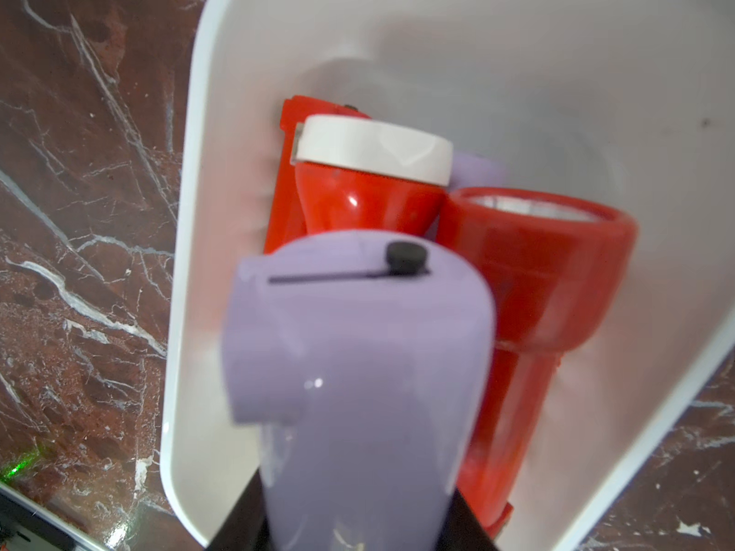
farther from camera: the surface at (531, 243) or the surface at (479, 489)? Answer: the surface at (479, 489)
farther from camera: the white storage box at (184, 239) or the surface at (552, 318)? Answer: the white storage box at (184, 239)
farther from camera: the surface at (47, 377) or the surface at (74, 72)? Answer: the surface at (47, 377)
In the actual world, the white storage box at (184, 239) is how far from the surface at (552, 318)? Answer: 0.111 m
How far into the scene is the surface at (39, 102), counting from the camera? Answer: 0.163 m
